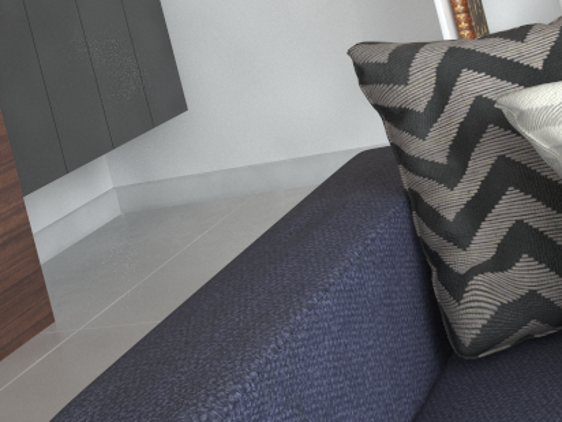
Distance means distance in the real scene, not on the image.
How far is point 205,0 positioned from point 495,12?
3.26 ft

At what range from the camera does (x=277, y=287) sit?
1282mm

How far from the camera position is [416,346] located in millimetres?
1499

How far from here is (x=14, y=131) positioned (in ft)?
10.8

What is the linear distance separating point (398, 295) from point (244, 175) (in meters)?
2.83

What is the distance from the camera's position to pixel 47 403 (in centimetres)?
269

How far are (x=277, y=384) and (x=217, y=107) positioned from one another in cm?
316

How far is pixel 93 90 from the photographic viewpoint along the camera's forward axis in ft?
12.1

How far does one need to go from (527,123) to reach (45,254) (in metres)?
2.82

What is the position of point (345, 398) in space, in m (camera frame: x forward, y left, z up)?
(1.27, -0.06, -0.18)

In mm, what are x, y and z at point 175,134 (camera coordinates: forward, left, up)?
(4334, 377, 269)

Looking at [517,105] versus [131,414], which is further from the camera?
[517,105]

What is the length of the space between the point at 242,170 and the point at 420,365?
9.21ft

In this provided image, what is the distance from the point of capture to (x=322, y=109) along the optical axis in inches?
162

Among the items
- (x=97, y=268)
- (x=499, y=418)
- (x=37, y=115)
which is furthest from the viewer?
(x=97, y=268)

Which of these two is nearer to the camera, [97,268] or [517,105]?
[517,105]

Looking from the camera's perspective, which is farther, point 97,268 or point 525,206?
point 97,268

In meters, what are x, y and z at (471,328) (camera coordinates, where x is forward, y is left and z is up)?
(1.49, -0.22, -0.13)

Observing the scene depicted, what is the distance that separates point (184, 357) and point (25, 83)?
236 cm

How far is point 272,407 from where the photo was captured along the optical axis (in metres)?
1.12

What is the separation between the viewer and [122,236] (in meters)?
4.12

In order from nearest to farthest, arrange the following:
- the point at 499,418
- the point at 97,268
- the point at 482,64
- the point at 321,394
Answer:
the point at 321,394 → the point at 499,418 → the point at 482,64 → the point at 97,268

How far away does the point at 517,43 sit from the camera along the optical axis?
1.56 m
